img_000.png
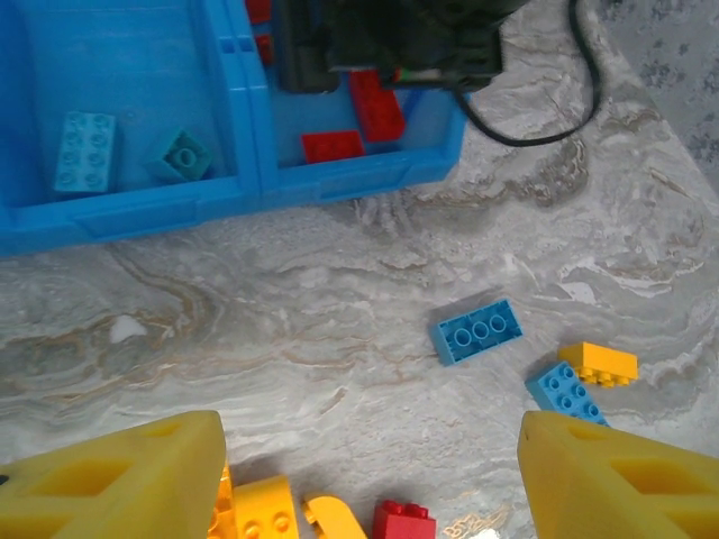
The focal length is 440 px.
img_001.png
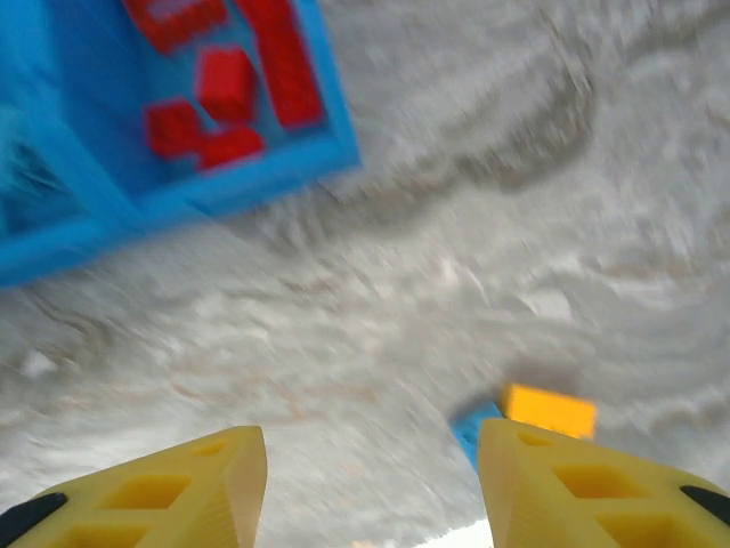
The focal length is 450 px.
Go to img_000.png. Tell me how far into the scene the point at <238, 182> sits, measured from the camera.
~285 millimeters
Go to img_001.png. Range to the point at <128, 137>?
~291 millimeters
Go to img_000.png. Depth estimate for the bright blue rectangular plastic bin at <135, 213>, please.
~272 millimeters
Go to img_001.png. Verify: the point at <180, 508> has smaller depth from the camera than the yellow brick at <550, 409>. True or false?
True
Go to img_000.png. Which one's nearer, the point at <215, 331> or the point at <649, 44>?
The point at <215, 331>
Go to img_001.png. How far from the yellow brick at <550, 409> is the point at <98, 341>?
~307 millimeters
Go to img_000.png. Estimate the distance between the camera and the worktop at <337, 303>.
~334 millimeters
